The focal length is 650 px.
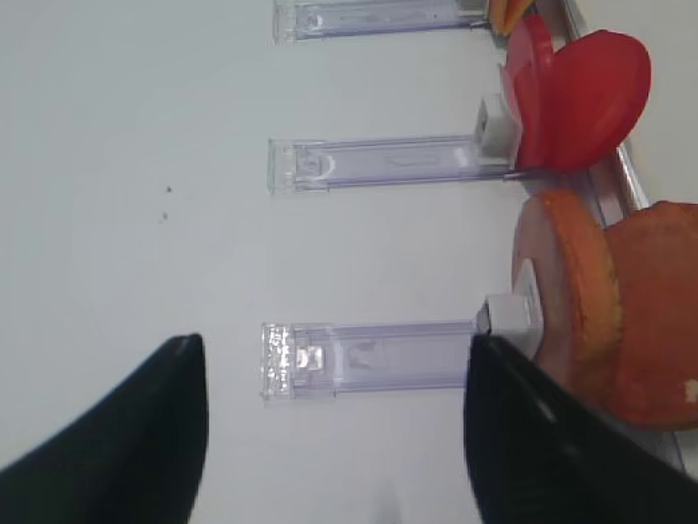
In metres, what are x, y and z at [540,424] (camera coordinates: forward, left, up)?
(0.088, -0.025, -0.021)

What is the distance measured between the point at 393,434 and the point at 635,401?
108 millimetres

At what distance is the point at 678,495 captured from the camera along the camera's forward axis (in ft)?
0.24

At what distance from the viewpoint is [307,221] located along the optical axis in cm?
38.7

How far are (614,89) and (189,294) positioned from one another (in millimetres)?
251

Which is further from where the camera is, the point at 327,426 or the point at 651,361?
the point at 327,426

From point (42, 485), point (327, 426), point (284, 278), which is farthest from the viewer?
point (284, 278)

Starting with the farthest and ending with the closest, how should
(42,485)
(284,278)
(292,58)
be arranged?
(292,58) → (284,278) → (42,485)

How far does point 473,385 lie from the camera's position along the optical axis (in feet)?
0.37

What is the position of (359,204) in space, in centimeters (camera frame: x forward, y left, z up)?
(39.1, -0.6, 3.5)

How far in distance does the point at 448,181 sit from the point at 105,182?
21.4 centimetres

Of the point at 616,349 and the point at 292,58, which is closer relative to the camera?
the point at 616,349

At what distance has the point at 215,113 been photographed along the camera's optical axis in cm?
43.6

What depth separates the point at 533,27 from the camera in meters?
0.35

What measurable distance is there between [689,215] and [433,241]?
0.13m

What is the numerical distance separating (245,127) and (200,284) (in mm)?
119

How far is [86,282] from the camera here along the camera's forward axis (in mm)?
371

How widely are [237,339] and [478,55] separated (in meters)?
0.26

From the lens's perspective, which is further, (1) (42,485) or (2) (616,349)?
(2) (616,349)

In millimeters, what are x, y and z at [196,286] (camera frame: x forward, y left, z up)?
(367, 85, -13)

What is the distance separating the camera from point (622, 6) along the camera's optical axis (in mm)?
471

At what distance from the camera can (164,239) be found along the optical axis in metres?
0.38

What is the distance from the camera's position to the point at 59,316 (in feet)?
1.18
